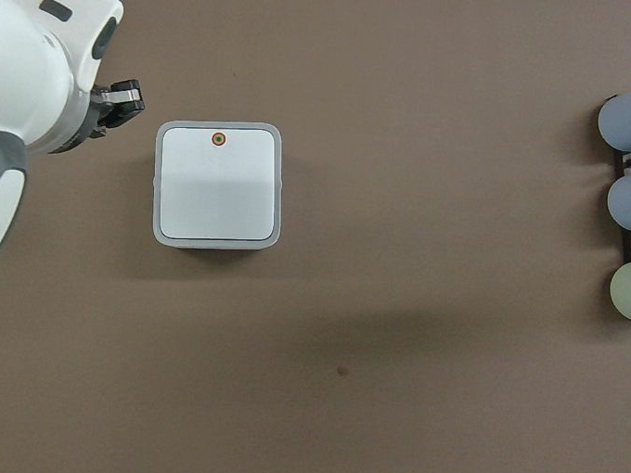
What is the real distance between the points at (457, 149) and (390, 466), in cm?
43.9
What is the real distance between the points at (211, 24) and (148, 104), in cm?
15.0
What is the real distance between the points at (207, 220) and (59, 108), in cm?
37.1
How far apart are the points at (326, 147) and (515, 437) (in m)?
0.462
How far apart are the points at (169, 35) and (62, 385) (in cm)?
50.5
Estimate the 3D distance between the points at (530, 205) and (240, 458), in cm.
52.6
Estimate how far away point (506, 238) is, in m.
0.881
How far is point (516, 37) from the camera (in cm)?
91.6
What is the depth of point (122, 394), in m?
0.847
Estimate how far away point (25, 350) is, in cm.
84.9
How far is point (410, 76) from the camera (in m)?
0.904
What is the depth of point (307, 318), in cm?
85.7
